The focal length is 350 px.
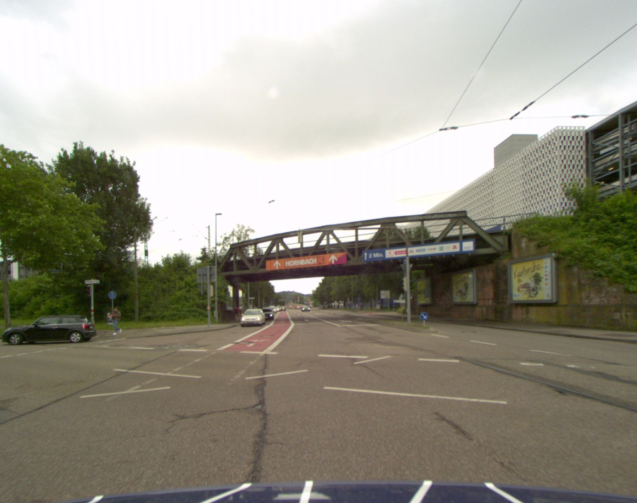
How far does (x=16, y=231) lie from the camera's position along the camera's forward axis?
21294mm

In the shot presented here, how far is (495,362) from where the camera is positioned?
30.9ft

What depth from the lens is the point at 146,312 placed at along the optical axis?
30.7 metres

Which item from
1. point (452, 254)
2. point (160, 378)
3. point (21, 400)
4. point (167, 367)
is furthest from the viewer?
point (452, 254)

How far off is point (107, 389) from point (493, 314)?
2573cm

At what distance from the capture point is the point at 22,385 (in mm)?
7543

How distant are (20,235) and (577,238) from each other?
33.7 metres

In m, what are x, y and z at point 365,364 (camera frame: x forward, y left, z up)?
(9.60, -1.30, -3.21)

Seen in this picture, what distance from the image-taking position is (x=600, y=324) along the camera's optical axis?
56.4 ft

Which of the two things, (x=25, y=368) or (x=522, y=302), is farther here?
(x=522, y=302)

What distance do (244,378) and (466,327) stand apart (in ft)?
65.6

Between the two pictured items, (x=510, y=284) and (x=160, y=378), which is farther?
(x=510, y=284)

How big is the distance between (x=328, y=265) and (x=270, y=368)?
78.5ft

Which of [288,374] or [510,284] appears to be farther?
[510,284]

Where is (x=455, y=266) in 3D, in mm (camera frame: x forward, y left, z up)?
(31597, -12115, -1458)

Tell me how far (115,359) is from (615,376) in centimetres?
1407

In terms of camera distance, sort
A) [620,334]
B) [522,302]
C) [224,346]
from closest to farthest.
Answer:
[224,346] → [620,334] → [522,302]

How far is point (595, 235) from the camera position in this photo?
20.7 metres

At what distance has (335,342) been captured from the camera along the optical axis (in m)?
15.7

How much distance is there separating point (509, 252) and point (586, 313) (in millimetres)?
8546

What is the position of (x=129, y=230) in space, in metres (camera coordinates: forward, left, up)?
(33.71, 18.13, 1.80)

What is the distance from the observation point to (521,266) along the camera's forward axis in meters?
23.0

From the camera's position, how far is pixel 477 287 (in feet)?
92.2
